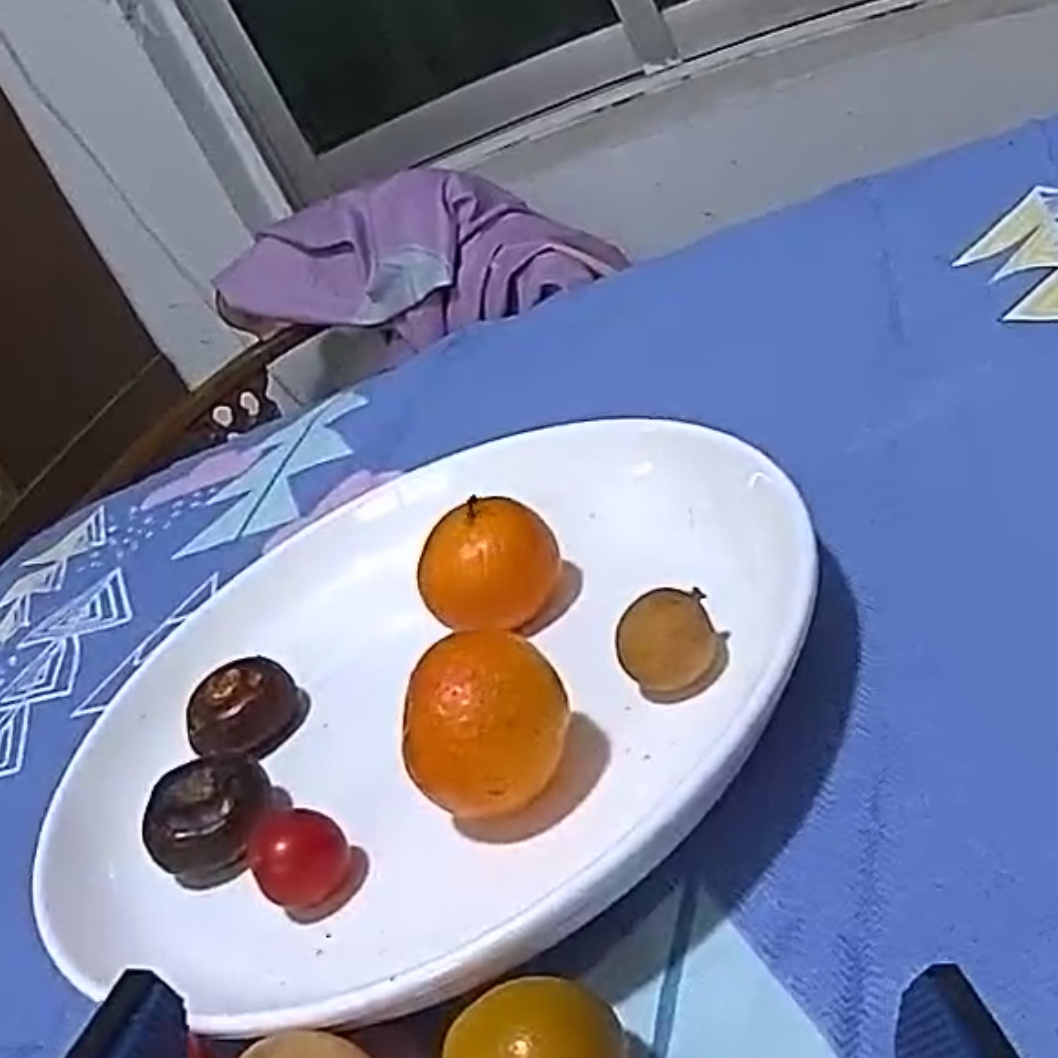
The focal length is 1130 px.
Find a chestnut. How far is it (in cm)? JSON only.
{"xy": [199, 816], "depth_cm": 32.0}
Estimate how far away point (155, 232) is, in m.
1.417
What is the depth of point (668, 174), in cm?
128.7
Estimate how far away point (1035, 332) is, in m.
0.373
